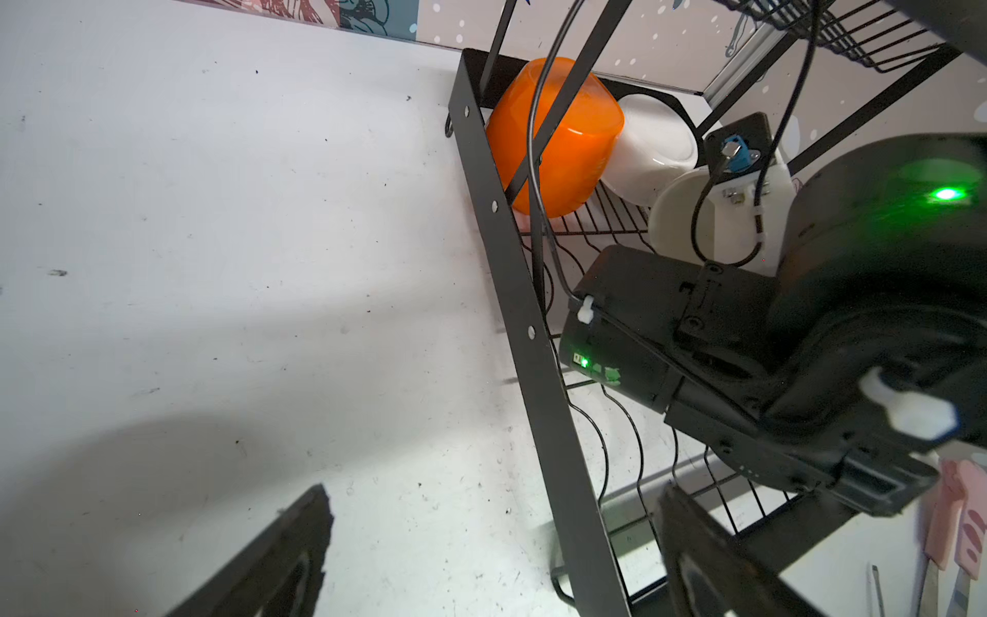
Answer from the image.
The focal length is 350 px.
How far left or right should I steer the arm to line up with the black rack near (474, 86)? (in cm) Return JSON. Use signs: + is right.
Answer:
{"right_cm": -1.0}
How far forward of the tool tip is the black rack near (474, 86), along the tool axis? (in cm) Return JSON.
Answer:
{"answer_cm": 27.0}
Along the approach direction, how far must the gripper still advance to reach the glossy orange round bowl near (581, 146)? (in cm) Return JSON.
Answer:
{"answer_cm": 21.5}
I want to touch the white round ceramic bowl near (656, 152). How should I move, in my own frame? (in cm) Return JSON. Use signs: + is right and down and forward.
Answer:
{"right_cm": 16.1, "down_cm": -5.7, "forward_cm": 29.2}
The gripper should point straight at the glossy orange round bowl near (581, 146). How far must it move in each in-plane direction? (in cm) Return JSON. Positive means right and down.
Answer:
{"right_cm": 7.0, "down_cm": -6.8}
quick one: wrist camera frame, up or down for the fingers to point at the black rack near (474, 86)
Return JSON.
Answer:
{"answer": "up"}
